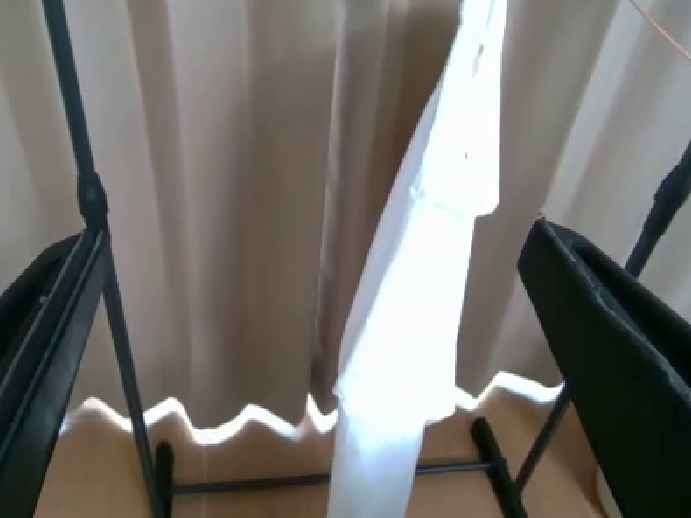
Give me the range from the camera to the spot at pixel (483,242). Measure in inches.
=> around 46.8 in
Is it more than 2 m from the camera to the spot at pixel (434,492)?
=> no
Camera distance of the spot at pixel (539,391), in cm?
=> around 155.0 cm
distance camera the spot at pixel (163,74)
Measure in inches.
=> around 32.9 in
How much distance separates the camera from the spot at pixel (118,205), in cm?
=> around 96.7 cm
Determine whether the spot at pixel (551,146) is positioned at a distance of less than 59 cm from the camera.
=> no
